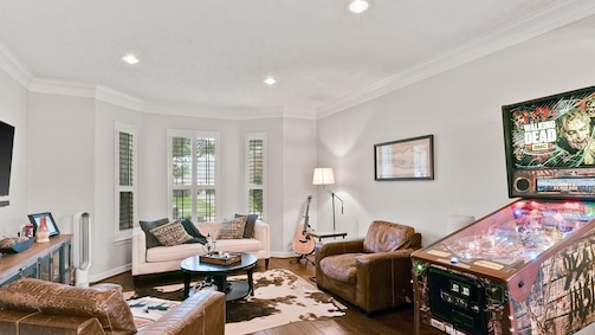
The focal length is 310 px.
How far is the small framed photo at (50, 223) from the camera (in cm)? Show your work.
Edge pixels: (27, 215), (59, 233)
Real size ~ 41.8 cm
Size in pixels = sqrt((59 - 27)**2 + (233 - 215)**2) = 37 px
Distance = focal length * real size / size in pixels = 310 * 41.8 / 37 = 350.2 cm
